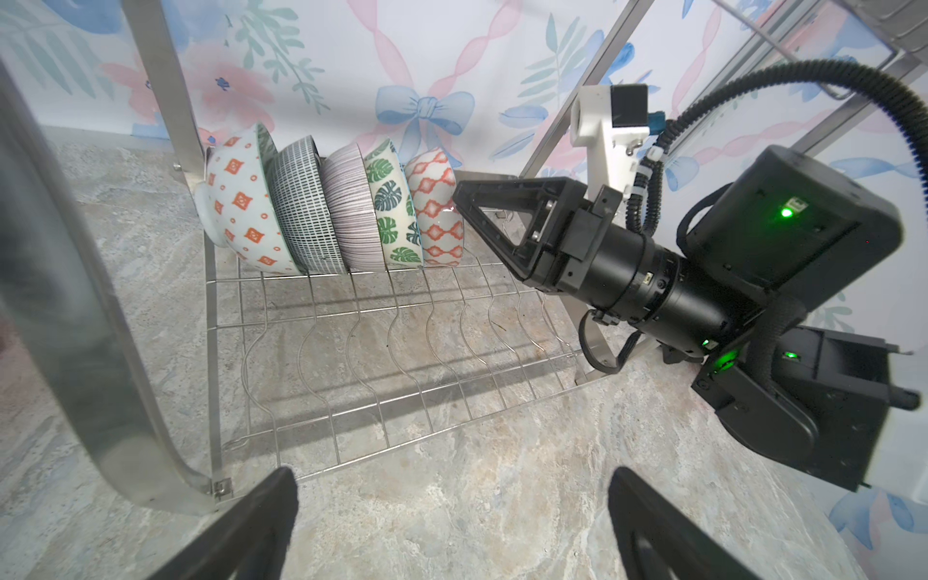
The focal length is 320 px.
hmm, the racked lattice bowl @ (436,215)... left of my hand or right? Left.
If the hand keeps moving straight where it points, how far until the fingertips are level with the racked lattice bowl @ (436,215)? 23.6 cm.
